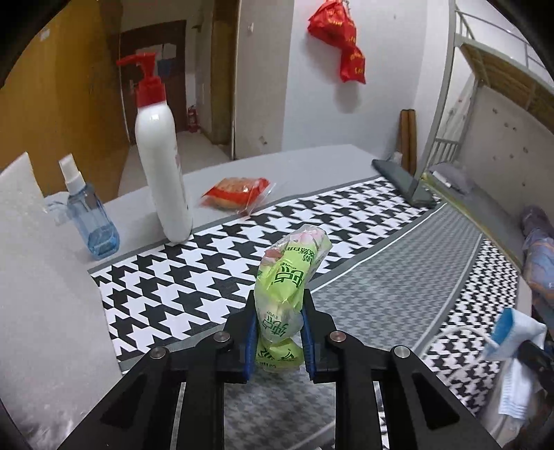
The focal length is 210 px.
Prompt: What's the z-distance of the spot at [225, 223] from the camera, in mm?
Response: 246 mm

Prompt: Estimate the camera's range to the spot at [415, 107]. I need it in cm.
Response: 158.2 cm

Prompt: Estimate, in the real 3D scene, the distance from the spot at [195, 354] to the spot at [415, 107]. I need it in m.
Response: 2.569 m

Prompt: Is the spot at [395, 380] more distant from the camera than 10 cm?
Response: no

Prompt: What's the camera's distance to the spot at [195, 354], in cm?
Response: 6.7 cm

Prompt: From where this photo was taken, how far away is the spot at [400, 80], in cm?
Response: 126.9 cm

